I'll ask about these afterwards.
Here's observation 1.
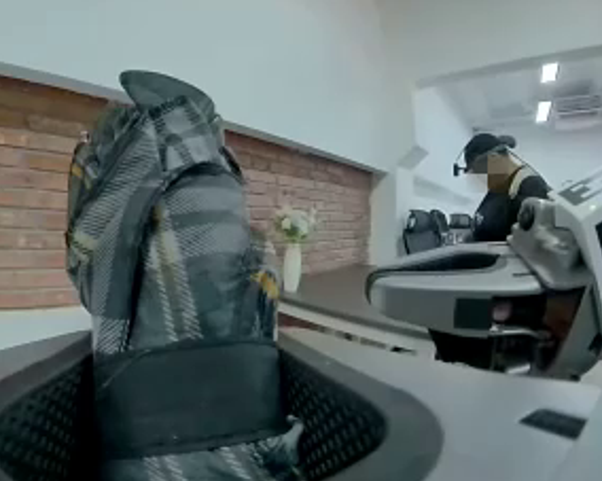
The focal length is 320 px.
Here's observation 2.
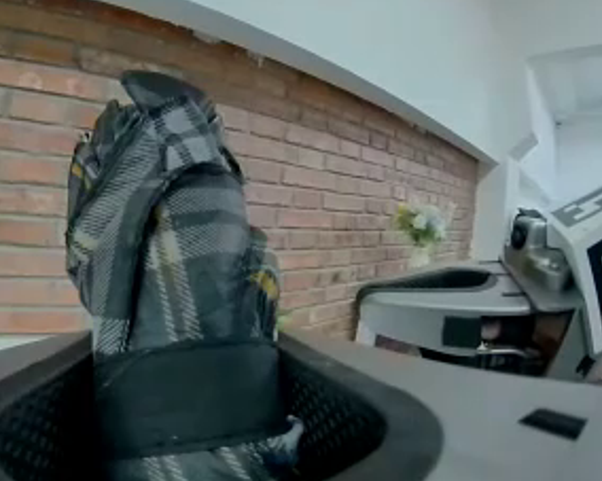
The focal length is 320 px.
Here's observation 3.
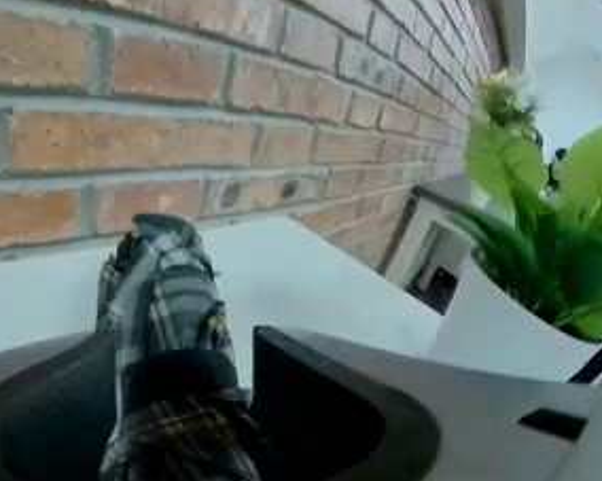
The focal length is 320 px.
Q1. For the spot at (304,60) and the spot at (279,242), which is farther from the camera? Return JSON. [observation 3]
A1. {"result": "spot at (279,242)"}

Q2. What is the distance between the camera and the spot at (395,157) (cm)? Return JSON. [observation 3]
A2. {"result_cm": 75.5}

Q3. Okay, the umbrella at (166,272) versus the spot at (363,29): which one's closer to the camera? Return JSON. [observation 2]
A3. {"result": "umbrella at (166,272)"}

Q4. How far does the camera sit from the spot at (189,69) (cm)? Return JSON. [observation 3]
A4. {"result_cm": 23.8}

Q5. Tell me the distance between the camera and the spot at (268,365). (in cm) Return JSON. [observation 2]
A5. {"result_cm": 10.1}

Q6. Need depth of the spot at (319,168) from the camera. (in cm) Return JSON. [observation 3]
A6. {"result_cm": 49.1}

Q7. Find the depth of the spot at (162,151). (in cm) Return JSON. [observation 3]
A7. {"result_cm": 26.1}

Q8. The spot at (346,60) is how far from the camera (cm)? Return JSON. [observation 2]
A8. {"result_cm": 81.5}

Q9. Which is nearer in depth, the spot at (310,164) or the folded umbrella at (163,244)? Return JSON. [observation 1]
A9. {"result": "folded umbrella at (163,244)"}

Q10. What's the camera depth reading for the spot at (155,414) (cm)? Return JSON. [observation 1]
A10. {"result_cm": 8.3}

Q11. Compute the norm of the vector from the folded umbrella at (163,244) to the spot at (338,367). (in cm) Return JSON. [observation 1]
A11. {"result_cm": 6.3}

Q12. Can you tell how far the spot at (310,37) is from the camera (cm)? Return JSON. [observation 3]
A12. {"result_cm": 33.7}

